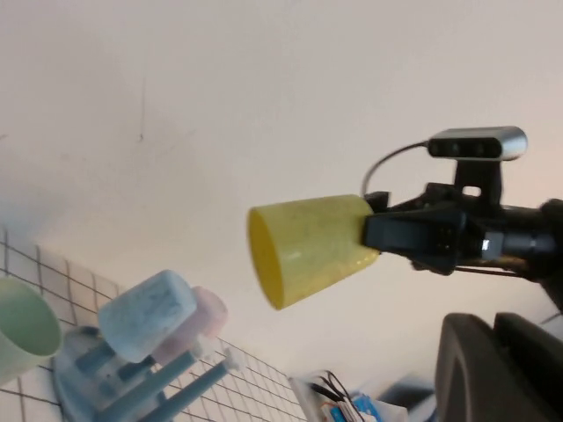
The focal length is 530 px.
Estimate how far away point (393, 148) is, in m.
0.833
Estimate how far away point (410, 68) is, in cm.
73.6
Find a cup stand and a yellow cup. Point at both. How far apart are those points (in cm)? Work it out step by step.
Cup stand: pixel (84, 395), depth ≈ 59.1 cm
Yellow cup: pixel (305, 245), depth ≈ 37.2 cm
Gap across the image ≈ 29.2 cm
Depth gap = 59.1 − 37.2 = 21.9 cm
Total distance = √(gap across the image² + depth gap²) = √(29.2² + 21.9²) = 36.5 cm
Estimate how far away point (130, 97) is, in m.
0.623
